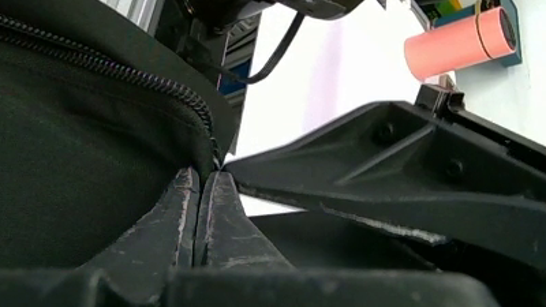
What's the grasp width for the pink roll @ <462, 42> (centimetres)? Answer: 6 cm
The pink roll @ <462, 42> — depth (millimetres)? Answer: 722 mm
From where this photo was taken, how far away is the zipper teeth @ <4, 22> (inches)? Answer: 8 in
